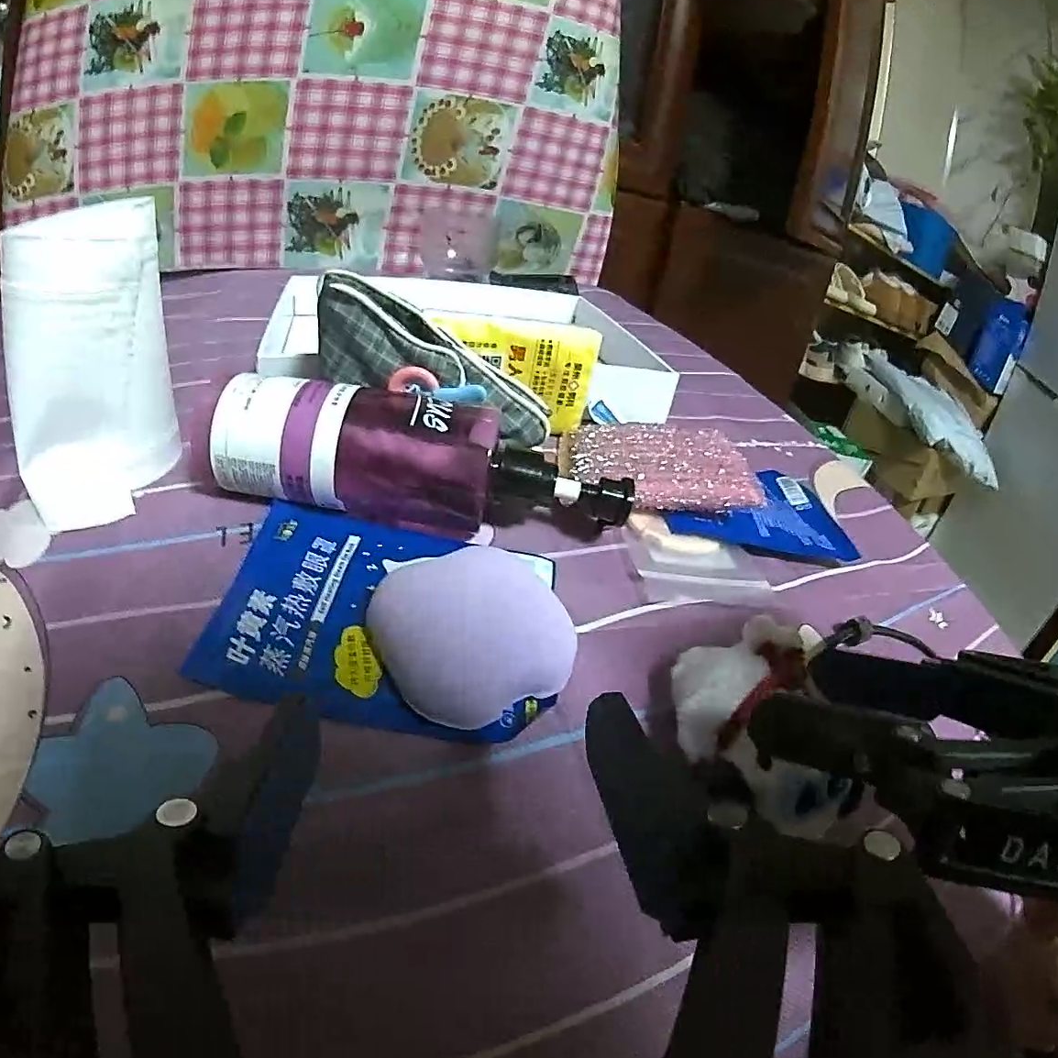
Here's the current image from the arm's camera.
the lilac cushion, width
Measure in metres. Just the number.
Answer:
0.065
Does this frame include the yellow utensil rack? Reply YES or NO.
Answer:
NO.
